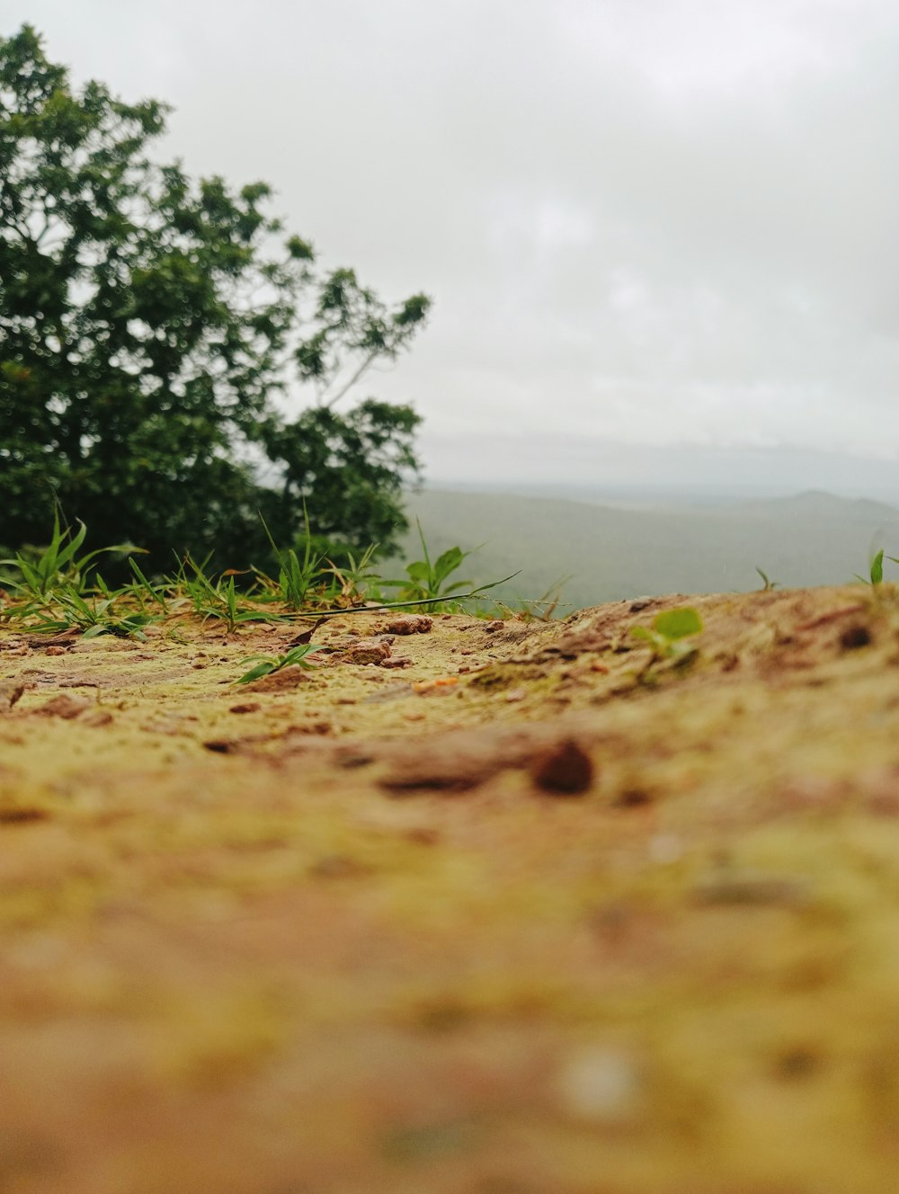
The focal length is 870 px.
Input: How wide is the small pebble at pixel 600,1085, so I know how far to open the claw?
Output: 0.010 m
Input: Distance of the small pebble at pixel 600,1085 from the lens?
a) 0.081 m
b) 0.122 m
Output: b
